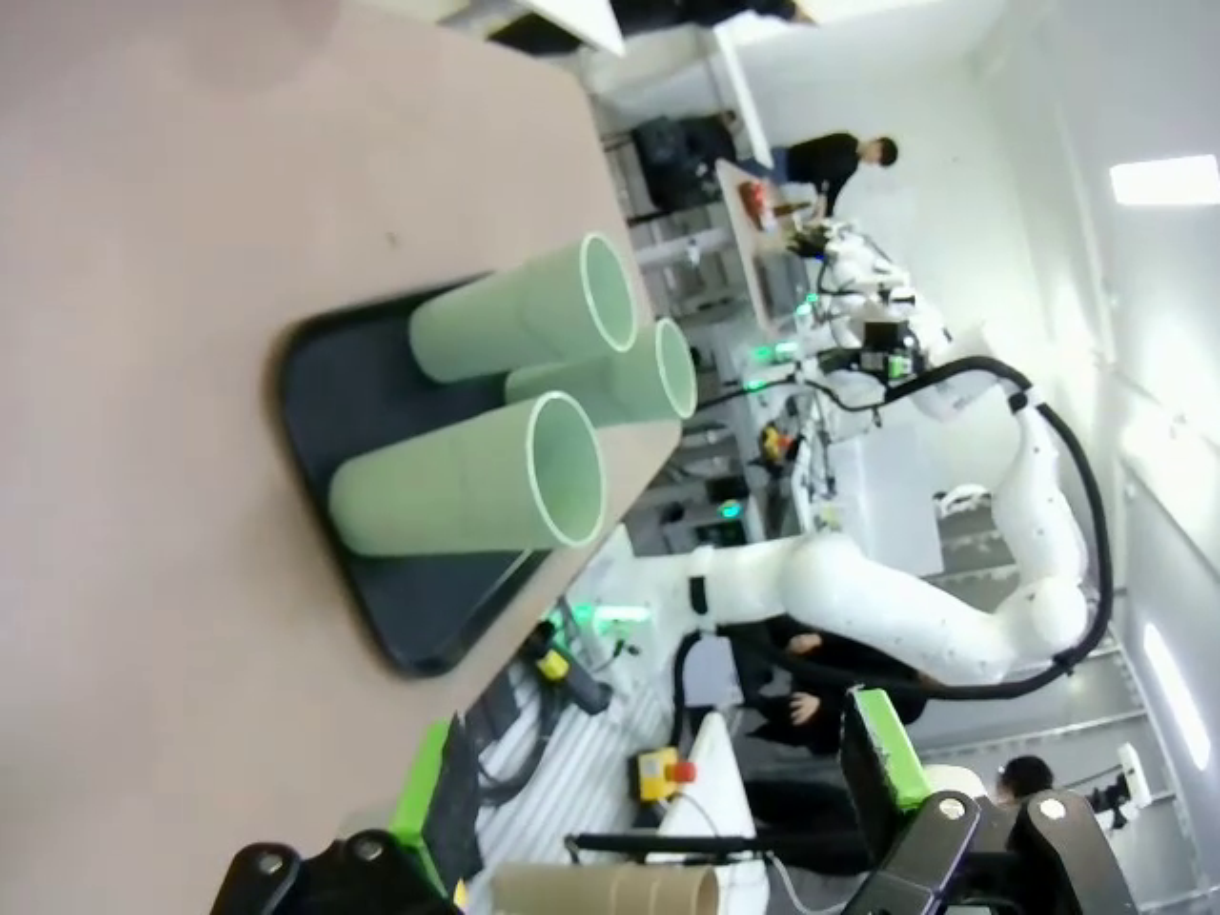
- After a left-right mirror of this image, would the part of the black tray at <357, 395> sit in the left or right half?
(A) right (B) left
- A
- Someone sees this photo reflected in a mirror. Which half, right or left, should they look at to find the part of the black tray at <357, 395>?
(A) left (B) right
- B
